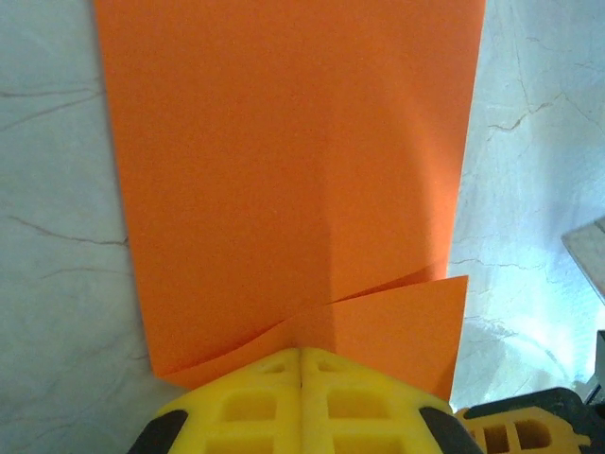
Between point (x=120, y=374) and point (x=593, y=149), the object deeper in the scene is point (x=593, y=149).
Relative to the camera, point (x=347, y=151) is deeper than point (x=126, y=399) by 2.3 cm.
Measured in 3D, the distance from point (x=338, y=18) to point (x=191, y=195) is 5.2 cm.
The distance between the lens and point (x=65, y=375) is 6.2 cm.
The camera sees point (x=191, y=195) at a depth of 7.0 cm.
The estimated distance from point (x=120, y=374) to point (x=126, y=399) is 0.6 cm.
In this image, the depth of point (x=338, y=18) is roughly 8.3 cm.
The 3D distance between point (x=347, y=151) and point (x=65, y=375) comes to 7.4 cm.
